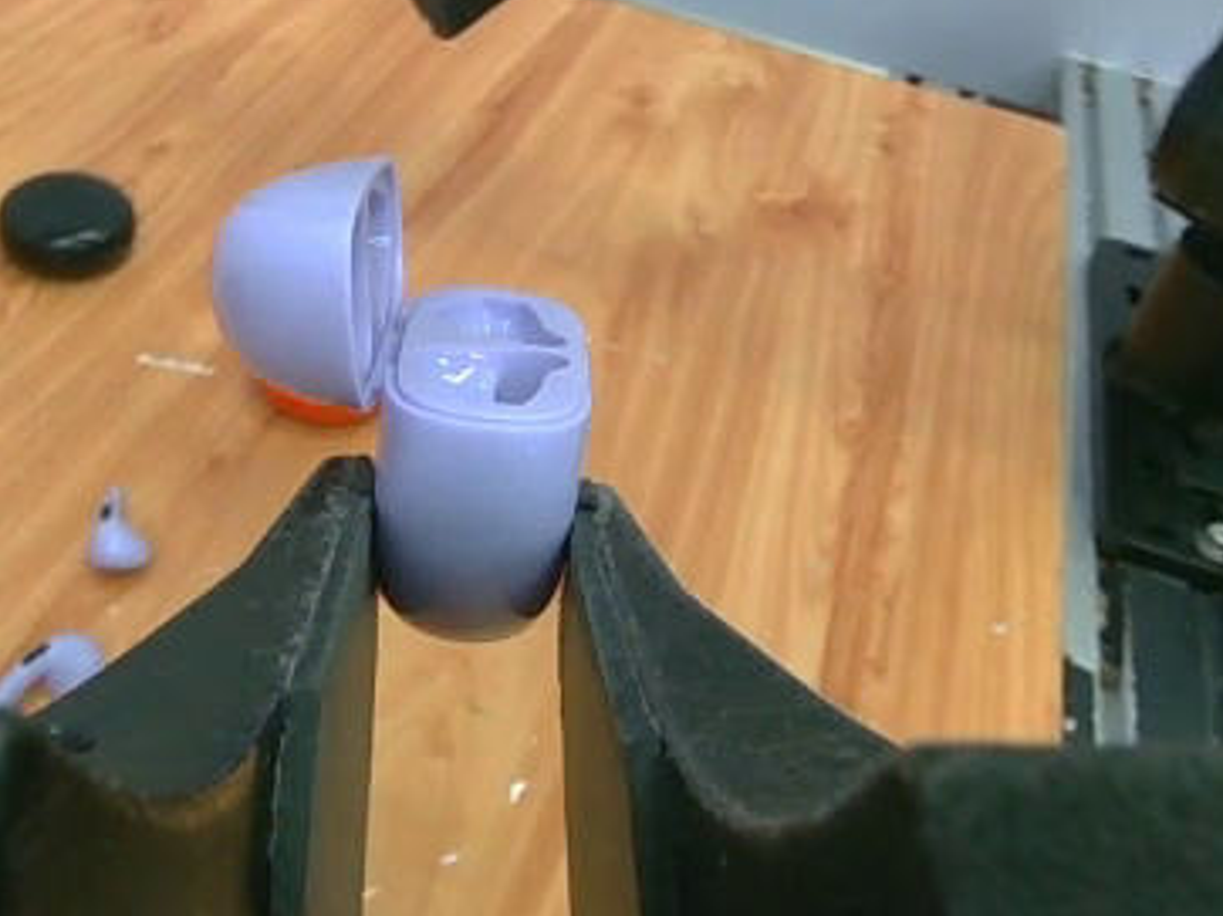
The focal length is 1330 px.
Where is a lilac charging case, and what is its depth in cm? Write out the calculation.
Location: (474, 373)
Endpoints: (305, 169), (556, 578)
Size in the image = sqrt((556 - 305)^2 + (578 - 169)^2) = 480 px
Real size: about 4.7 cm
Depth = focal length * real size / size in the image = 1330 * 4.7 / 480 = 13.0 cm
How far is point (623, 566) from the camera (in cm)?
11.1
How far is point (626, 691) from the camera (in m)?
0.086
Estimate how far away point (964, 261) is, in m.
0.562
